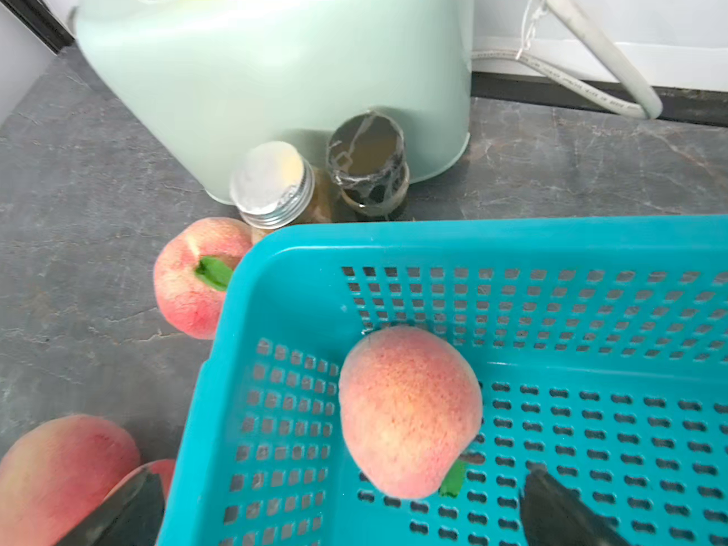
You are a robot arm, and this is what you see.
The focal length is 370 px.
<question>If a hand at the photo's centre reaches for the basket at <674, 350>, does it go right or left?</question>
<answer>Right</answer>
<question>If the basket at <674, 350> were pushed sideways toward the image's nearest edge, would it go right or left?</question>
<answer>Right</answer>
